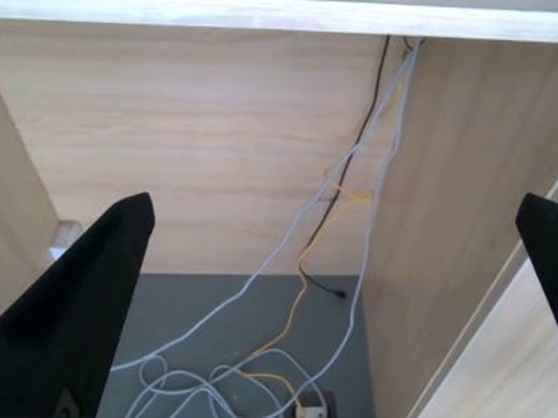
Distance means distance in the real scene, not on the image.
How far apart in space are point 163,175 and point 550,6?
2.841ft

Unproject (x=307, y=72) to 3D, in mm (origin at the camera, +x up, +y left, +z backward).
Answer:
(235, -51, -844)

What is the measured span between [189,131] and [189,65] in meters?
0.139

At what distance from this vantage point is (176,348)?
1132 millimetres

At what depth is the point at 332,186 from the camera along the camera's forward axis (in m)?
1.021

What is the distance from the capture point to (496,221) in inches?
19.91

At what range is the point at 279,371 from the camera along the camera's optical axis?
3.580ft

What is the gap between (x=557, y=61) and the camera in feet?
1.333

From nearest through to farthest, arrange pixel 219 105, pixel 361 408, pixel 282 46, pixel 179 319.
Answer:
pixel 282 46 → pixel 219 105 → pixel 361 408 → pixel 179 319

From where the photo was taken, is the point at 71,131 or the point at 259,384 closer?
the point at 71,131

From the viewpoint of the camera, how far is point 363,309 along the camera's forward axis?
1.182 m

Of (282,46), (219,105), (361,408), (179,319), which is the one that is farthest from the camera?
(179,319)

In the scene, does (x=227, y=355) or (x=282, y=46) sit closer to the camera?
(x=282, y=46)

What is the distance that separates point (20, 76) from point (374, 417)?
96.3 cm

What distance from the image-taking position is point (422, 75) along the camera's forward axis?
2.504 ft

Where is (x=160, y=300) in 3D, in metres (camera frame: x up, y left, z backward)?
(-0.232, 0.292, -1.211)

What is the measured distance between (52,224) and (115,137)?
0.926 feet

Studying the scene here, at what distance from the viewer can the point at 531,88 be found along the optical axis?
446 mm

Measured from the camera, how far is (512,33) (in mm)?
255

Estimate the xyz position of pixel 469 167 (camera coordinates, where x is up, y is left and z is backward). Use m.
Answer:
(0.050, -0.235, -0.581)

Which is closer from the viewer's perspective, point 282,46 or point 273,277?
point 282,46

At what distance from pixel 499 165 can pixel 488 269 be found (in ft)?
0.375

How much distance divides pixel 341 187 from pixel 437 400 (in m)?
0.477
